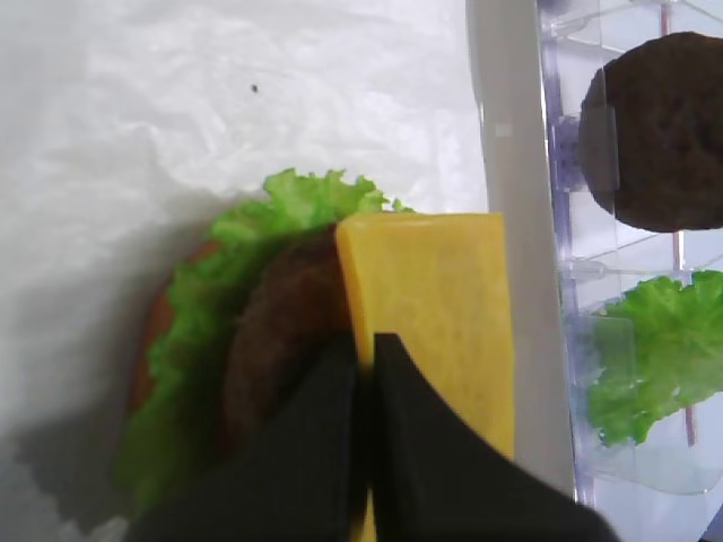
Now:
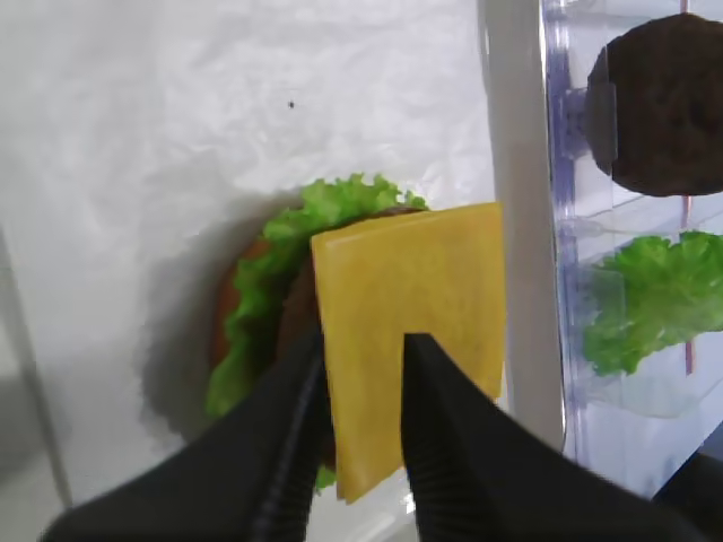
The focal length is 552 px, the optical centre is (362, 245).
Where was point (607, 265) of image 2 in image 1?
[611, 313]
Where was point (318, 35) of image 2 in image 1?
[288, 14]
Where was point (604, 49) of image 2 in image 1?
[601, 71]
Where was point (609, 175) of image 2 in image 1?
[610, 209]
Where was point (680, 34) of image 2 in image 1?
[682, 52]
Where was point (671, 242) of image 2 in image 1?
[682, 284]
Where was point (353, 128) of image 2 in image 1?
[328, 126]
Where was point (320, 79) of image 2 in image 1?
[290, 64]
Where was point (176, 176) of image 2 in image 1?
[97, 158]
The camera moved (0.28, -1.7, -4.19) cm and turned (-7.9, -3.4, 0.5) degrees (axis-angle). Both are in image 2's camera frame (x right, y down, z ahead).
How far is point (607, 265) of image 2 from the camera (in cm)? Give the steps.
Same point in image 1: (611, 313)
Lens distortion: small
Corrected for the turn = (611, 313) rotated by (7.9, 3.4, -0.5) degrees = (650, 235)
Parallax in x = 650 − 607 = 43 px
Pixels from centre = 650 − 362 = 288 px
Depth = (focal length × move right − pixels from centre × move ahead) ÷ parallax = (552 × 0.28 − 288 × (-4.19)) ÷ 43 = (154.56 − (-1206.72)) ÷ 43 = 1361.28 ÷ 43 = 31.7 cm
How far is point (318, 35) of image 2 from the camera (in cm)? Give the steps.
Same point in image 1: (288, 14)
Lens distortion: small
Corrected for the turn = (288, 14) rotated by (7.9, 3.4, -0.5) degrees = (315, -79)
Parallax in y = -79 − 35 = -114 px
Pixels from centre = -79 − 245 = -324 px
Depth = (focal length × move down − pixels from centre × move ahead) ÷ parallax = (552 × (-1.7) − (-324) × (-4.19)) ÷ (-114) = (-938.4 − 1357.56) ÷ (-114) = -2295.96 ÷ (-114) = 20.1 cm
